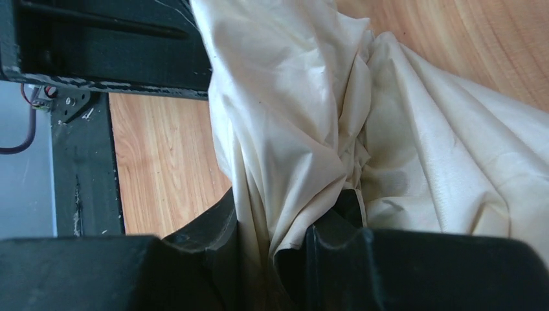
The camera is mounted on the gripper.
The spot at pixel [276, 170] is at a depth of 8.8 centimetres.
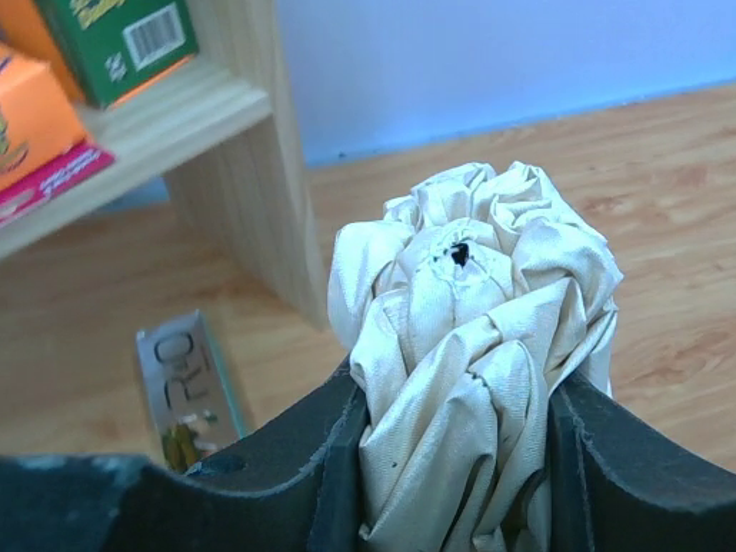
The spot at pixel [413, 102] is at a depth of 65.8 centimetres.
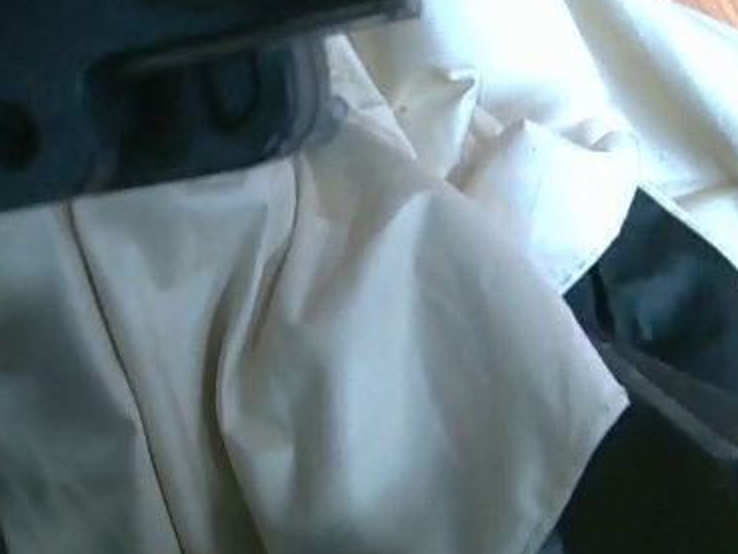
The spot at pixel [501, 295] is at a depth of 10.4 centimetres.
